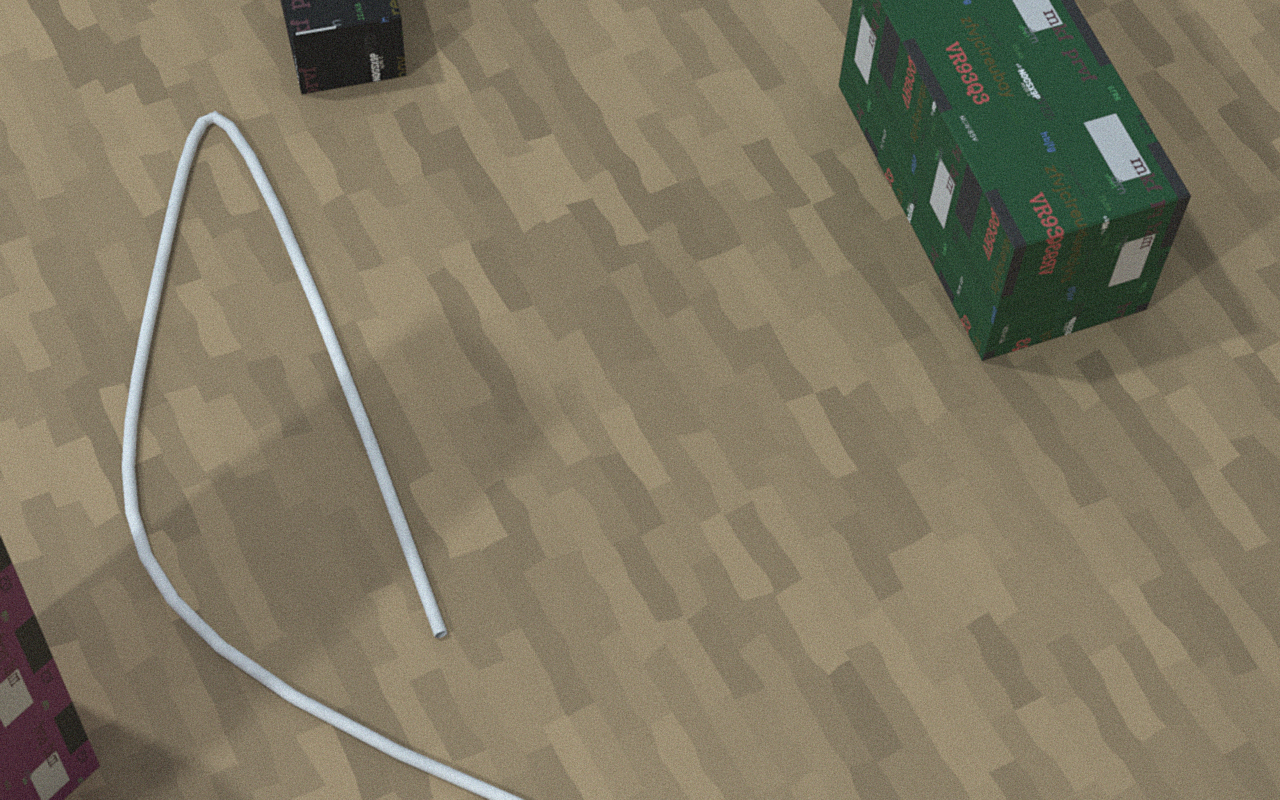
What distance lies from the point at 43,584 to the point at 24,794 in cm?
9.2

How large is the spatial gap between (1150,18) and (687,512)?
301 millimetres

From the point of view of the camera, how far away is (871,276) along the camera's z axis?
902 millimetres

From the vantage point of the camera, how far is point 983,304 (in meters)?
0.864

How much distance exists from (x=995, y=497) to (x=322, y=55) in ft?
1.015

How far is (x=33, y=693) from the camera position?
721 millimetres

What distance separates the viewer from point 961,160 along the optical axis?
2.767 feet

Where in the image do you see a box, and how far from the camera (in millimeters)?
(1014,161), 839 millimeters

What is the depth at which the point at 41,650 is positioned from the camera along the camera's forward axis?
708mm

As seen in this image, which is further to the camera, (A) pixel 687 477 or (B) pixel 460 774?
(A) pixel 687 477

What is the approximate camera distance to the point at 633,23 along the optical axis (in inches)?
37.88

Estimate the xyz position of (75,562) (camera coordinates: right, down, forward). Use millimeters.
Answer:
(-197, 57, 830)

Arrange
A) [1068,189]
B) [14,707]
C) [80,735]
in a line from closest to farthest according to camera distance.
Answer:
[14,707] < [80,735] < [1068,189]

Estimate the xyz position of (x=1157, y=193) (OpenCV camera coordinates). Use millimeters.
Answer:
(182, -72, 833)

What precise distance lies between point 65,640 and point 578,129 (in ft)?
0.926

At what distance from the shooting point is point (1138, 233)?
33.20 inches

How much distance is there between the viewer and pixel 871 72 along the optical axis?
0.906 metres

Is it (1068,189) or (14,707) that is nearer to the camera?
(14,707)
